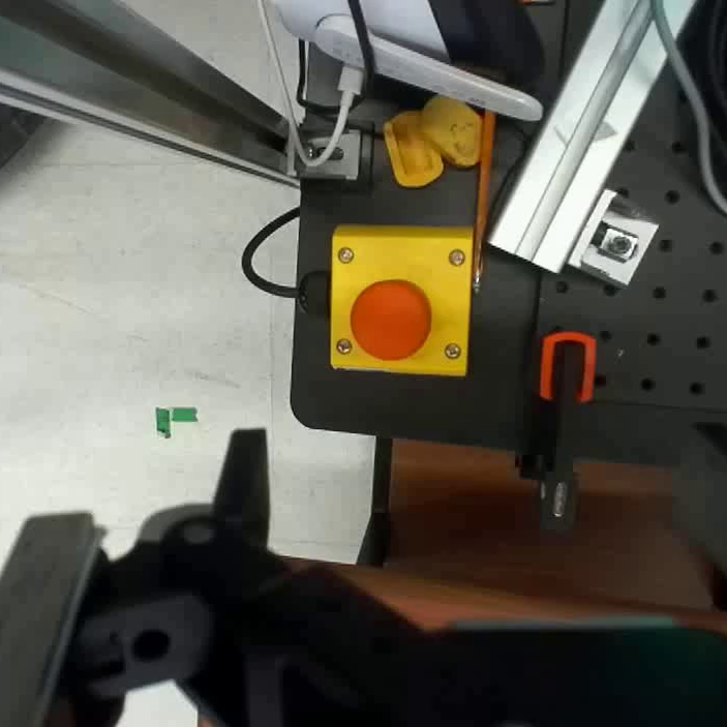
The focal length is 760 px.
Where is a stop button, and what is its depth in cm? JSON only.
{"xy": [392, 320], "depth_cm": 35.5}
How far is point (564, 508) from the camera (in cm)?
41.3
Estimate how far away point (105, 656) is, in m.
0.108
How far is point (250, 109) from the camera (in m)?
0.358
